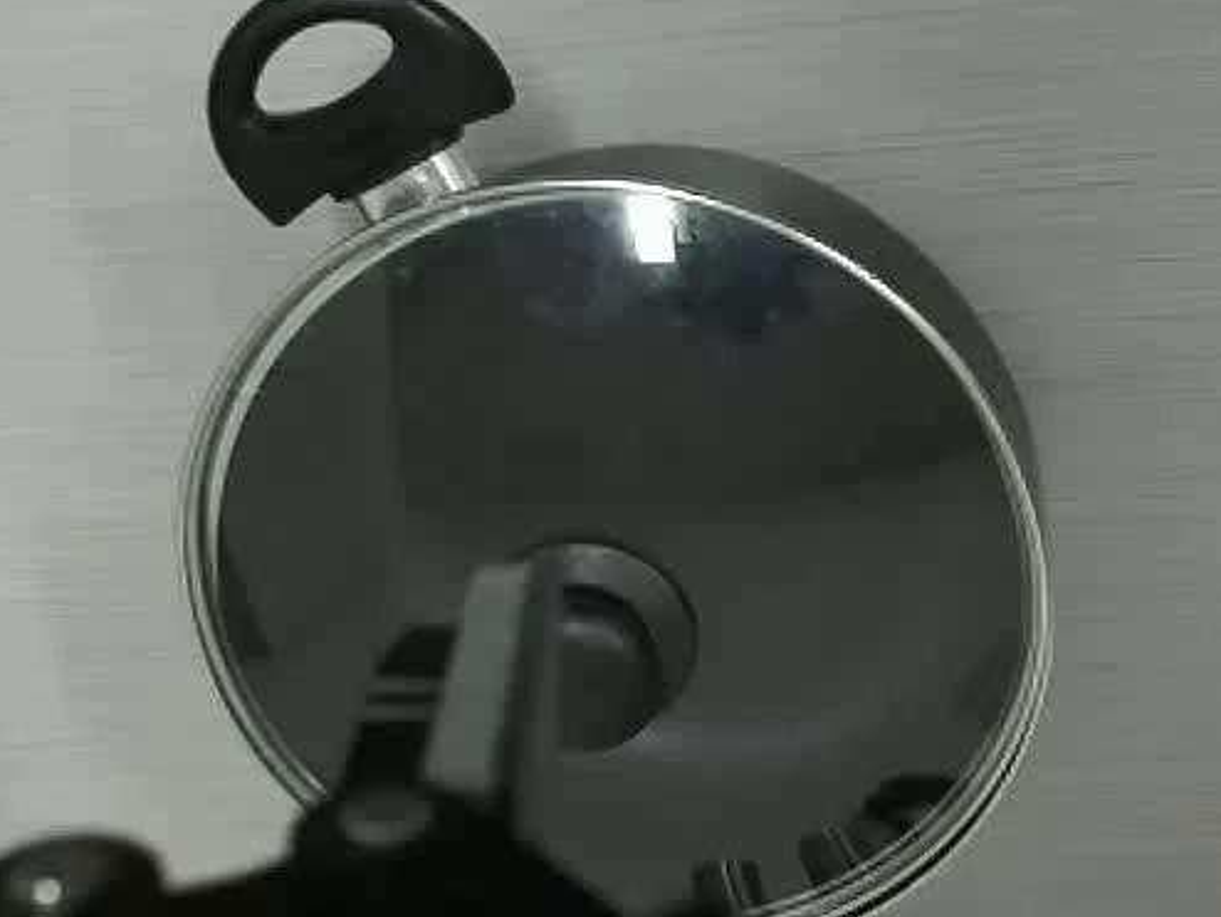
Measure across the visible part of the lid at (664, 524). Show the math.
Physical size ≈ 23.8 cm
Edges: (230, 378), (1040, 651)
Size in the image = √((1040 - 230)² + (651 - 378)²) = 855 px
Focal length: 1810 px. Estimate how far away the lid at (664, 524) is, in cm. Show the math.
Depth = focal length × physical size / size in the image = 1810 × 23.8 / 855 = 50.4 cm
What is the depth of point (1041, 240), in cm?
56.7
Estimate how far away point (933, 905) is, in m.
0.66
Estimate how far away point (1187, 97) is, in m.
0.54
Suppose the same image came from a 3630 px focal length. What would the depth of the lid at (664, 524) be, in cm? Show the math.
Depth = focal length × physical size / size in the image = 3630 × 23.8 / 855 = 101.0 cm
